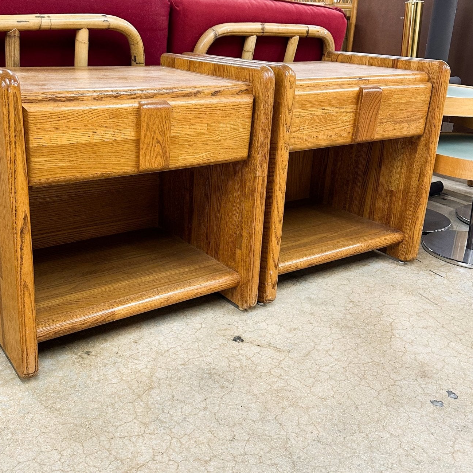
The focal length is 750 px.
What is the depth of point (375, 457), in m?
1.424
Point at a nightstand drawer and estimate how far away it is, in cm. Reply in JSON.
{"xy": [134, 136], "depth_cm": 155.2}
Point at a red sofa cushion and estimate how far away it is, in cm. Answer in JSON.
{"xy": [247, 10], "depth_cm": 225.4}
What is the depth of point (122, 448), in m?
1.422
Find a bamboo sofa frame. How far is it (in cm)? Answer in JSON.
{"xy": [10, 61], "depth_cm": 187.3}
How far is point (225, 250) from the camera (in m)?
1.883
